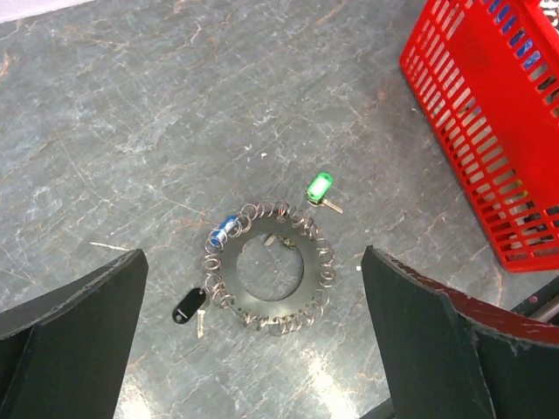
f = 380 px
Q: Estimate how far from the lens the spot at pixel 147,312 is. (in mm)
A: It's 435 millimeters away.
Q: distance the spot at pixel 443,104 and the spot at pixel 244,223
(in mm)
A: It comes to 347 millimeters.
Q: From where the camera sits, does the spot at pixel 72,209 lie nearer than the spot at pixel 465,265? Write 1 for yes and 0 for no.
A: 1
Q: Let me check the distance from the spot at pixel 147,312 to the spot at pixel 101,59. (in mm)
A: My estimate is 372 millimeters.
